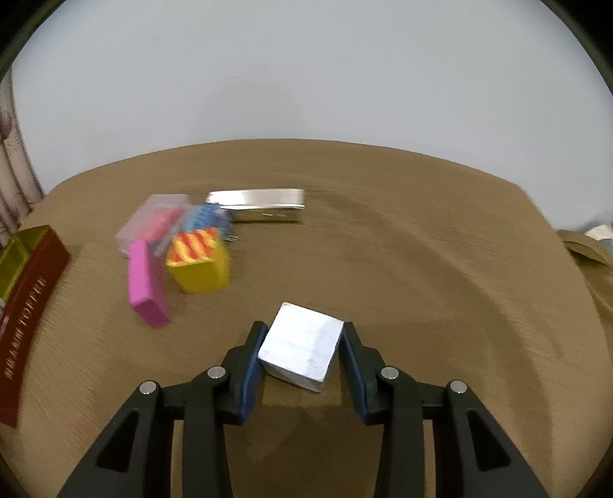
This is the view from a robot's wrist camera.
I need to know: is the silver bar at (260, 204) nearer the camera than the pink block at (145, 284) is?
Answer: no
I need to know: is the tan wood-grain table at (422, 248) nearer the camera than the surface at (295, 79) is?
Answer: yes
I need to know: is the surface at (456, 91) nearer the camera than the surface at (240, 336) is?
Answer: no
I need to know: is the surface at (311, 376) nearer the camera than the surface at (265, 312) is?
Answer: yes
I want to know how far the surface at (233, 326) is from the camera. Reply in plain English.
Answer: About 0.123 m.
The surface at (456, 91) from the silver bar at (260, 204), distance? Reply in plain English.
Answer: That's roughly 0.357 m.
